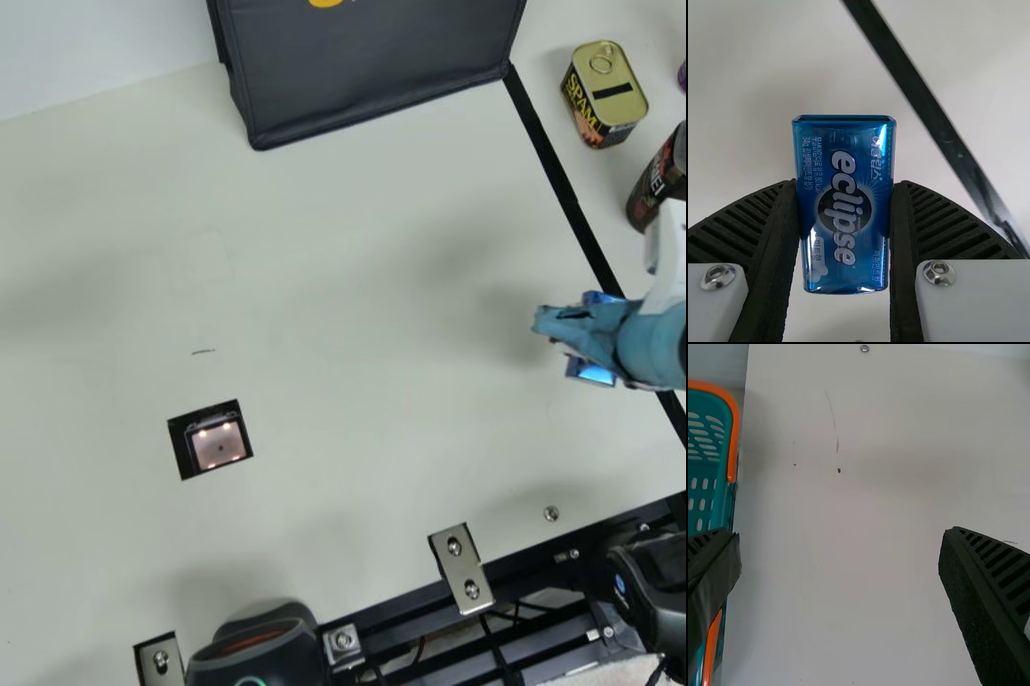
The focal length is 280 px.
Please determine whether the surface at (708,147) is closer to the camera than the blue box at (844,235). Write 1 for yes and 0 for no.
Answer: 0
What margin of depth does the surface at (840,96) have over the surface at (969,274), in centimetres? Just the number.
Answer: 15.2
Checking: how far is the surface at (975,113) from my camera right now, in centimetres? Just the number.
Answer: 20.5
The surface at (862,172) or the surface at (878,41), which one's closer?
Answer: surface at (862,172)
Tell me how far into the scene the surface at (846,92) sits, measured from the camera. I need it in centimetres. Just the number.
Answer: 21.2
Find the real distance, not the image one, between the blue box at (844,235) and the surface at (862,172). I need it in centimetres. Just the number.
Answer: 2.6
